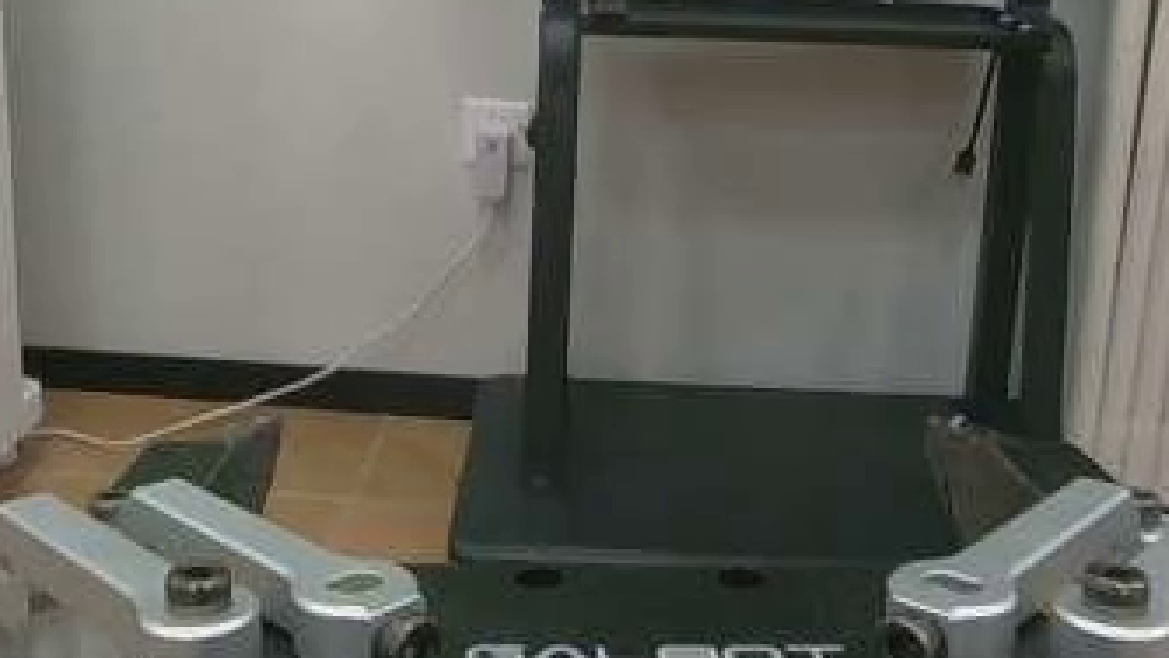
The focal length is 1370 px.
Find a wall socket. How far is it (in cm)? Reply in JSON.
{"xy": [498, 148], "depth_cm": 169.4}
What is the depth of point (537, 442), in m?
1.45
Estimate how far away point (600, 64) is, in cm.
168.1
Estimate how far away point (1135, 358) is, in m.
1.54
